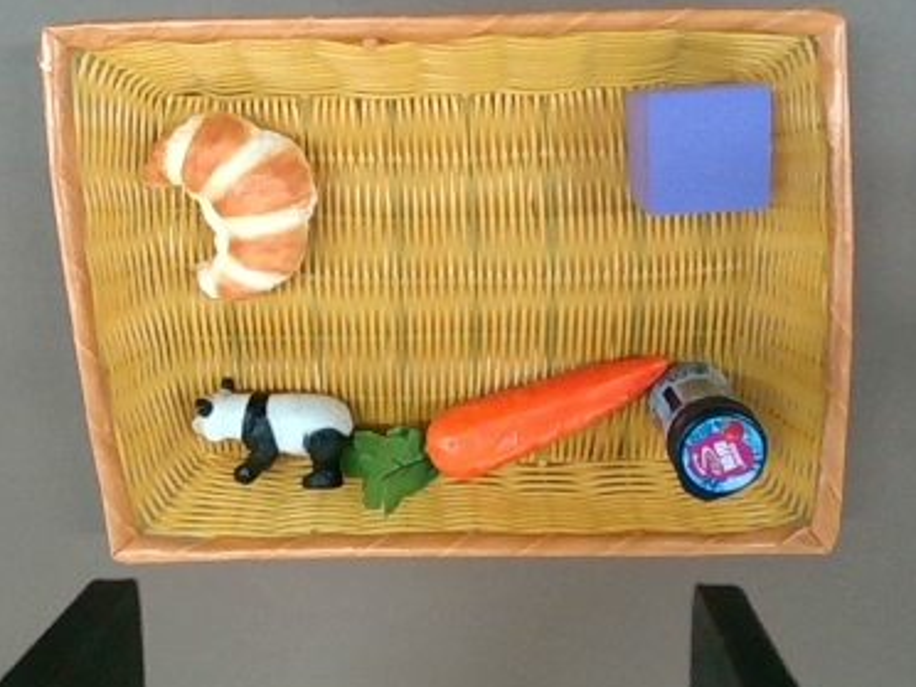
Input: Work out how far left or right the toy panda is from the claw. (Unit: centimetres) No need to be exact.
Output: 10 to the left
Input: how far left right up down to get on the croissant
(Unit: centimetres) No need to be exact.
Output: 11 to the left, 9 up
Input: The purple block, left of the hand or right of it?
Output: right
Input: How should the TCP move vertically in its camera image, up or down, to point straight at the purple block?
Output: up
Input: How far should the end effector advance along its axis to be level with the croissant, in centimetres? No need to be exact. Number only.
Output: 33
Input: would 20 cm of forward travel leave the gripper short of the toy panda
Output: Yes.
